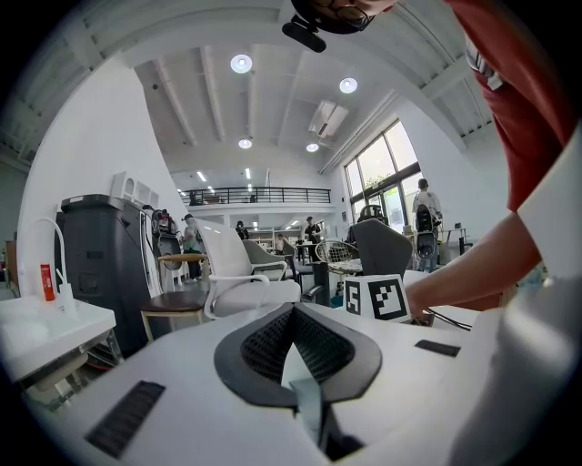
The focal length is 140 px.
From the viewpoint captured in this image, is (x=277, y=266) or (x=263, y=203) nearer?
(x=277, y=266)

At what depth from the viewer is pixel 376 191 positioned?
166.24 inches

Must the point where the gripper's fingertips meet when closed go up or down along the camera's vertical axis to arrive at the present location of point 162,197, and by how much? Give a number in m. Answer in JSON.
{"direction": "up", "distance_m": 0.834}

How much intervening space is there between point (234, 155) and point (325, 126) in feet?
12.862

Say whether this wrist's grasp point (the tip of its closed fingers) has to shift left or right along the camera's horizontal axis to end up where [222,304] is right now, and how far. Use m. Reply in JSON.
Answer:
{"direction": "left", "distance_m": 0.339}

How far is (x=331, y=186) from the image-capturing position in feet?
21.117

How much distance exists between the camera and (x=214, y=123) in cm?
427.0

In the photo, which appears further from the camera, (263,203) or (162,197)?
(263,203)

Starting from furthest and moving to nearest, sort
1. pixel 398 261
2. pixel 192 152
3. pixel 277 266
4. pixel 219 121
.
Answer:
pixel 192 152 > pixel 219 121 > pixel 277 266 > pixel 398 261

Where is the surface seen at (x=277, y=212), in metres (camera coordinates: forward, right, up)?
(5.977, -0.489, 0.972)

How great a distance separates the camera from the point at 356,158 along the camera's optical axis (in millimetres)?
4977

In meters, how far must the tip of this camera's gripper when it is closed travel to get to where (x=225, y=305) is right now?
0.655

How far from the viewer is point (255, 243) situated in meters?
1.089

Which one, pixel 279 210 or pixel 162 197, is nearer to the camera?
pixel 162 197

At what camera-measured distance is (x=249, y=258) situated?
107.7 cm

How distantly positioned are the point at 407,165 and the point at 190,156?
26.787ft

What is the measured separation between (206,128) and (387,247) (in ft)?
23.191

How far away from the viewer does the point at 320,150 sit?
5960mm

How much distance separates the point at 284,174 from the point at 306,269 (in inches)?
217.87

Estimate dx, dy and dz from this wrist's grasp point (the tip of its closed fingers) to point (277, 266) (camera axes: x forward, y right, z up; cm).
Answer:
(94.7, -9.5, -19.4)

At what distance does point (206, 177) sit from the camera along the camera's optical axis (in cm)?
533.0

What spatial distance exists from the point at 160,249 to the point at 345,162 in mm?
6548

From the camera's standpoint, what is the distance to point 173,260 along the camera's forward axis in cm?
81.0

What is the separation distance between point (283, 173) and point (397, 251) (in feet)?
20.297

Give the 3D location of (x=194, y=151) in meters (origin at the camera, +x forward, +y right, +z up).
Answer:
(4.872, -4.215, 3.706)

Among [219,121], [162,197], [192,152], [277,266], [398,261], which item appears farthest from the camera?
[192,152]

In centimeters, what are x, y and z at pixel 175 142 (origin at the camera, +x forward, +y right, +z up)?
(441.1, -508.7, 413.0)
